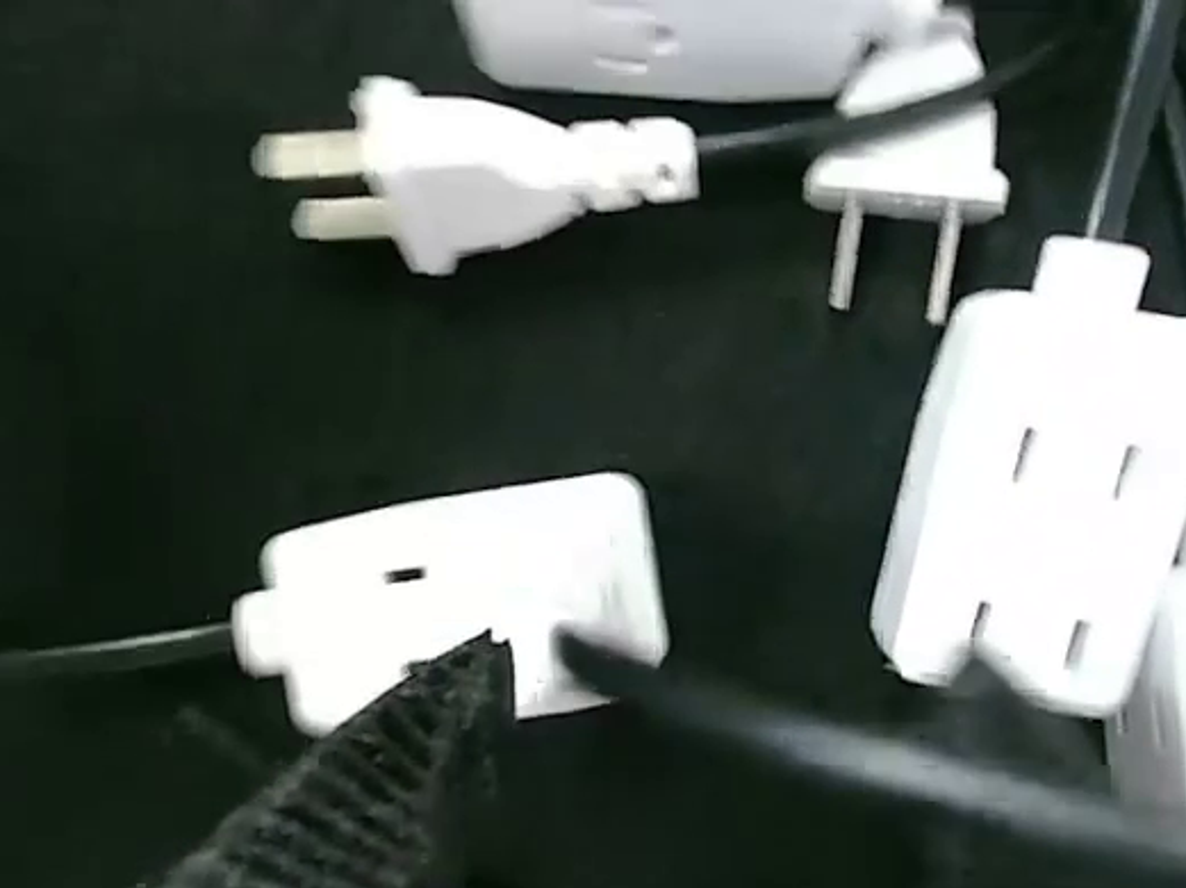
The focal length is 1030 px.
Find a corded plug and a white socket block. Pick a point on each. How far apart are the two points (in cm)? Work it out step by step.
Corded plug: pixel (486, 178), depth ≈ 12.6 cm
White socket block: pixel (451, 584), depth ≈ 13.5 cm
Gap in the image plane ≈ 5.0 cm
Depth gap = 13.5 − 12.6 = 0.9 cm
Straight-line distance = √(gap in the image plane² + depth gap²) = √(5.0² + 0.9²) = 5.1 cm
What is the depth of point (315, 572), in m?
0.14
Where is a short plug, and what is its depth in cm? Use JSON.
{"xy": [911, 178], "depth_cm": 13.1}
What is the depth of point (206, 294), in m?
0.15
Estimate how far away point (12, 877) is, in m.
0.15
